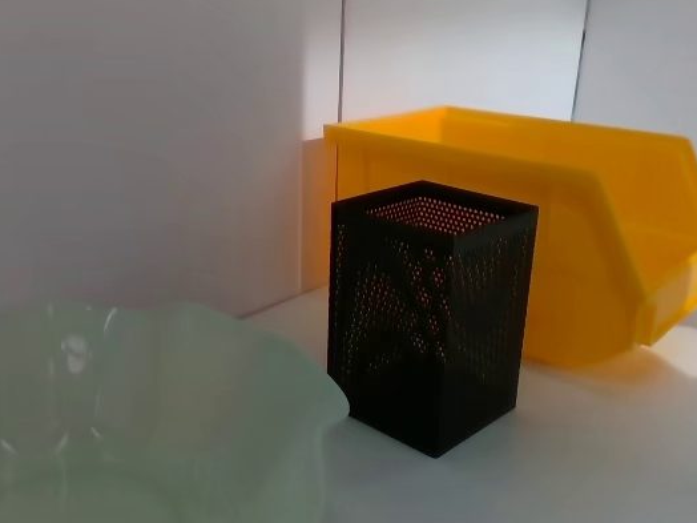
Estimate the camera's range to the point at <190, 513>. 32 cm
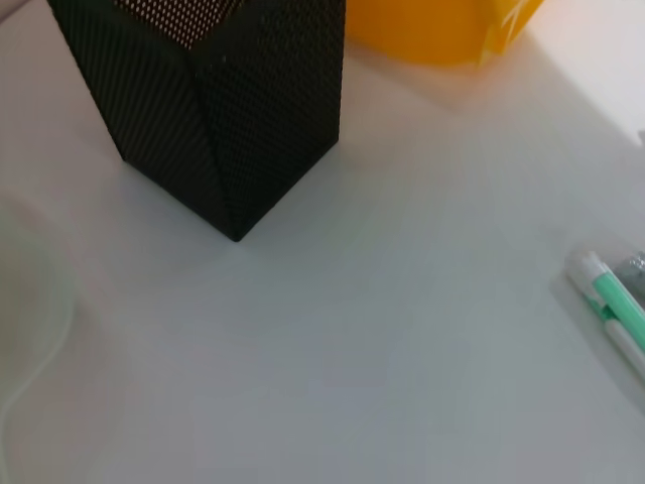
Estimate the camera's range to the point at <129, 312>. 24 cm
